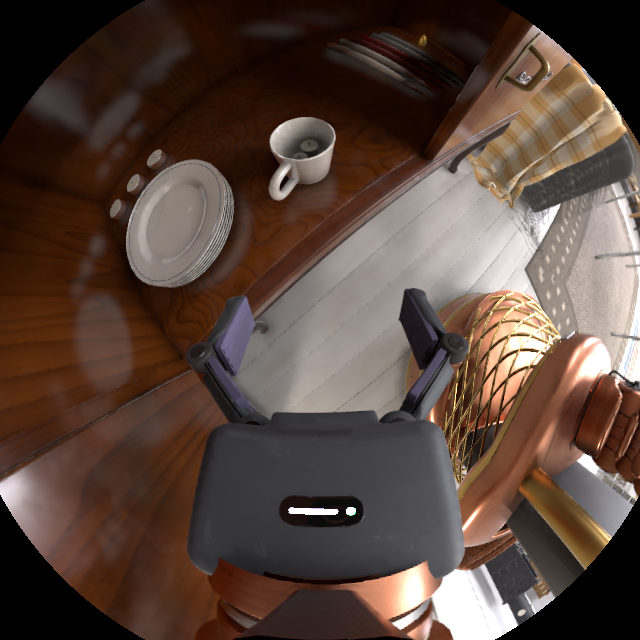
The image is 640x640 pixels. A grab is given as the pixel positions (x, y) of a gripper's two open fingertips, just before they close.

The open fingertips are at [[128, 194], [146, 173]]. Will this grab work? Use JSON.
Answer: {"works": true}

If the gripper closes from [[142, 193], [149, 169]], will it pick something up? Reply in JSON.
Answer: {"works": false, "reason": "slips"}

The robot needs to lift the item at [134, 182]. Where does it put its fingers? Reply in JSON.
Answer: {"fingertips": [[129, 199], [145, 172]]}

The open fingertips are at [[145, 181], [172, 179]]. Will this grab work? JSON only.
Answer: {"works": false, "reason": "misses"}

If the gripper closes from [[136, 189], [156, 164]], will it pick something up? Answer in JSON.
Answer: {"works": false, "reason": "finger_hits_object"}

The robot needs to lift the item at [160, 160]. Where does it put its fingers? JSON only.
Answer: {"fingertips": [[148, 173], [168, 148]]}

